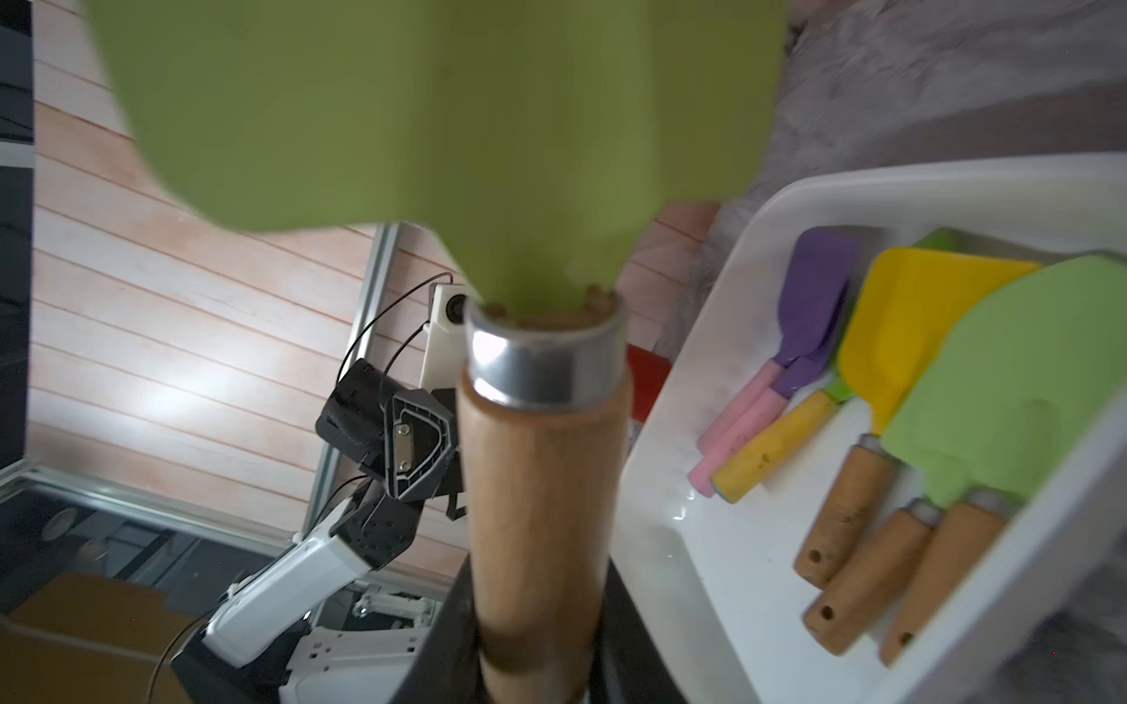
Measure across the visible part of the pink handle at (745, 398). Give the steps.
Real size ~ 9.5 cm
Opposite edges: (698, 449), (778, 364)
Size in pixels = sqrt((778 - 698)**2 + (449 - 364)**2) = 117 px
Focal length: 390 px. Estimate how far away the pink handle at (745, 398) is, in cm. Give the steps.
Distance from the camera = focal length * real size / size in pixels = 390 * 9.5 / 117 = 31.7 cm
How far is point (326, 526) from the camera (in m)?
0.354
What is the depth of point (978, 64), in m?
0.252
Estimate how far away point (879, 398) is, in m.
0.220
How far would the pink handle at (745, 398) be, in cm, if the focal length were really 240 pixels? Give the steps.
Distance from the camera = focal length * real size / size in pixels = 240 * 9.5 / 117 = 19.5 cm
